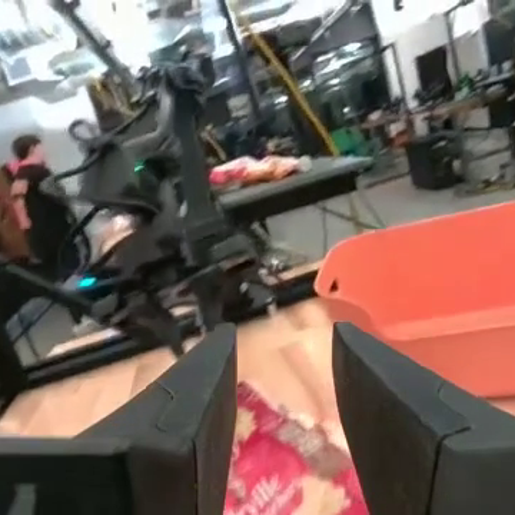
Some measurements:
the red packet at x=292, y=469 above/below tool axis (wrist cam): down: 21.5 cm
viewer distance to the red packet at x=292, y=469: 34.8 cm
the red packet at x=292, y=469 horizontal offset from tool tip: right: 2.4 cm
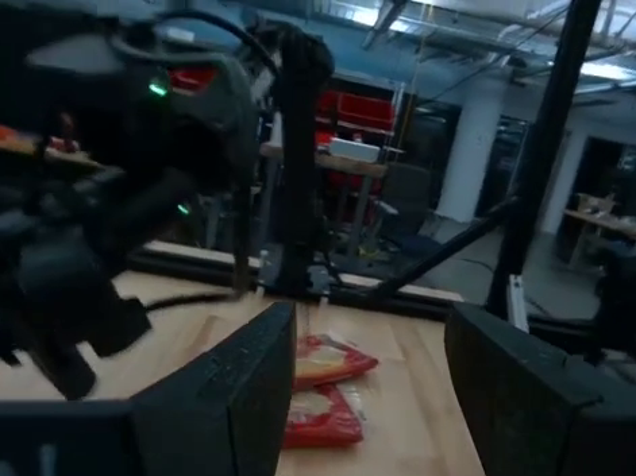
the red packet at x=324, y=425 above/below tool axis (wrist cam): down: 24.8 cm
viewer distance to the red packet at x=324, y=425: 41.7 cm
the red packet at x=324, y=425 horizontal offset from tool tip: left: 2.3 cm
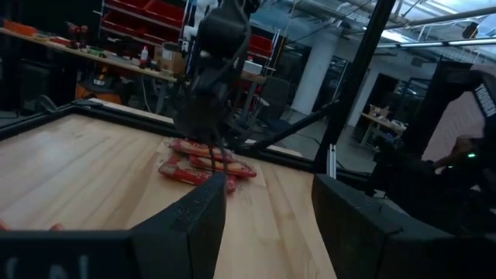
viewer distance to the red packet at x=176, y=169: 52.4 cm
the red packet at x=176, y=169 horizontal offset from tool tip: left: 16.5 cm
